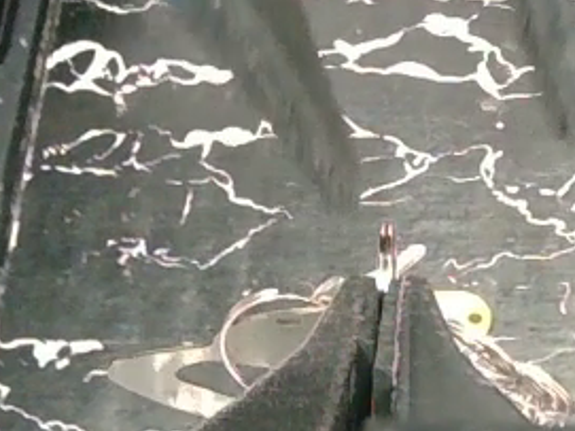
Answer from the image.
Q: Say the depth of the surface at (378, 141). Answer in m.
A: Approx. 0.407 m.
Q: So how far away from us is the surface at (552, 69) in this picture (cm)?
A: Approx. 13.2 cm.
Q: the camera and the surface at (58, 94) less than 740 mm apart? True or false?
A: True.
